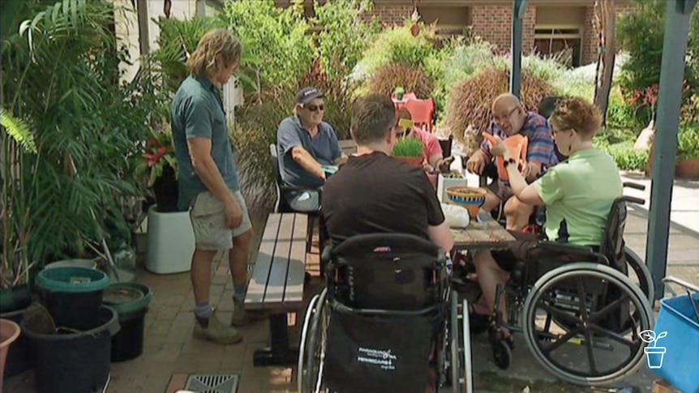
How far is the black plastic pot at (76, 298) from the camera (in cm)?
260.7
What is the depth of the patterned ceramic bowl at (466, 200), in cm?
285.2
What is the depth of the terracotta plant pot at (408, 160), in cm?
323.4
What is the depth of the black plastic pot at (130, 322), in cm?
298.4
